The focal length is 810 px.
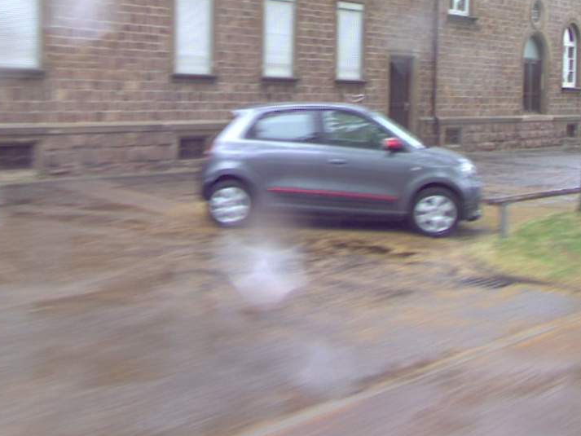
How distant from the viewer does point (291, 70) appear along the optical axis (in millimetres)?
19103

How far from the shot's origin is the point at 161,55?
16.1 metres

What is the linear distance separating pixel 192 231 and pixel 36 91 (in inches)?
240

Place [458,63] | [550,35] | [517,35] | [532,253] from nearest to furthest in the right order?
[532,253] → [458,63] → [517,35] → [550,35]

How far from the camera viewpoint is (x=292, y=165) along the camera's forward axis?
1006cm

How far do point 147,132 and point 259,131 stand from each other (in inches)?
248

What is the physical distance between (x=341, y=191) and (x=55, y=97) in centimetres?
672

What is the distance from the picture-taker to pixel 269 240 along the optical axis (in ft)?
30.6

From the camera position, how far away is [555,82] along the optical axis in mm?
29469

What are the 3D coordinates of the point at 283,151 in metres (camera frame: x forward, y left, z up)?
(10.04, 0.09, 0.79)

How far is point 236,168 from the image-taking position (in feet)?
33.0

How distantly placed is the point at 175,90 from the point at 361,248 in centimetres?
838

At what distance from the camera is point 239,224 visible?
10118 mm

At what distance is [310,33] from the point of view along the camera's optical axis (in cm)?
1951

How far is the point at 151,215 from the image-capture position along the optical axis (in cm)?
1063

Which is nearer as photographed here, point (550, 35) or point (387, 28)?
point (387, 28)

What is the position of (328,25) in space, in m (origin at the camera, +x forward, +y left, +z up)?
(19.99, -0.95, 4.56)

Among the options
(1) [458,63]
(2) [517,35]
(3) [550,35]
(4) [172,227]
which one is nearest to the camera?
(4) [172,227]

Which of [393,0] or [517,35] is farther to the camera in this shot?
[517,35]

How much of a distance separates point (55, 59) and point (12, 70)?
0.96 m

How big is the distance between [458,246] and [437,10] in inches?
609

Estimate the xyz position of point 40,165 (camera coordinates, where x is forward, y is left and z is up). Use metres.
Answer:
(14.18, 4.51, 0.89)
